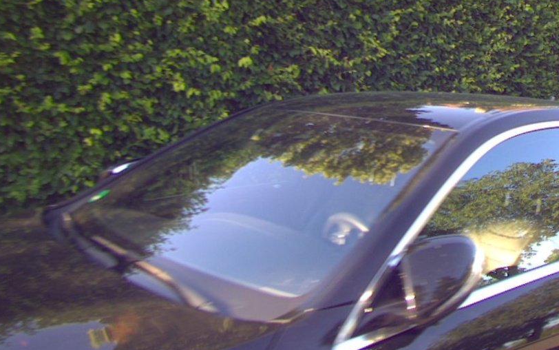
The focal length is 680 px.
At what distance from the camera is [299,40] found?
6.26 metres

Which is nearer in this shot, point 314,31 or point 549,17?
point 314,31

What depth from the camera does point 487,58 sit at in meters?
7.54

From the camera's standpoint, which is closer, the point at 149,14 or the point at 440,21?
the point at 149,14

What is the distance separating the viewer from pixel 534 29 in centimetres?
799

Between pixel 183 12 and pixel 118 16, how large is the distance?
523mm

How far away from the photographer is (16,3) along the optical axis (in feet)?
16.2

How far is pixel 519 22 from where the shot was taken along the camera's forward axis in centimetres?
789

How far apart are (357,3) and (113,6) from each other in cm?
246

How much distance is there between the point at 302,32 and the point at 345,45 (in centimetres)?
70

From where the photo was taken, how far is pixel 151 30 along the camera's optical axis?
5550 mm

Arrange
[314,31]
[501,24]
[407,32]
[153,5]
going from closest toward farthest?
1. [153,5]
2. [314,31]
3. [407,32]
4. [501,24]

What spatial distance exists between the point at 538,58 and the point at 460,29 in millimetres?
1332

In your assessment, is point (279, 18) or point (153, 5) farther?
point (279, 18)

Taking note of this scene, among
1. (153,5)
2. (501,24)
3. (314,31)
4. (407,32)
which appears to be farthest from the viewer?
(501,24)

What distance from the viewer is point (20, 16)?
4.98 meters

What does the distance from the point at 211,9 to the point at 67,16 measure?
1.07 m

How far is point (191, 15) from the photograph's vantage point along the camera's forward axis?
5.63m

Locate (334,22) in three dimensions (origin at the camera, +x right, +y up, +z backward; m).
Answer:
(0.54, 1.42, -6.53)

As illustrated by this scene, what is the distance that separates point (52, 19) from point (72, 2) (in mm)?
185

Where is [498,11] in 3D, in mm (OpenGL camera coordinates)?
(2556, 1832, -7628)

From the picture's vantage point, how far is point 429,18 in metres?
7.09

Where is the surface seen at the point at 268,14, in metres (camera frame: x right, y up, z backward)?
(-0.09, 1.33, -5.91)
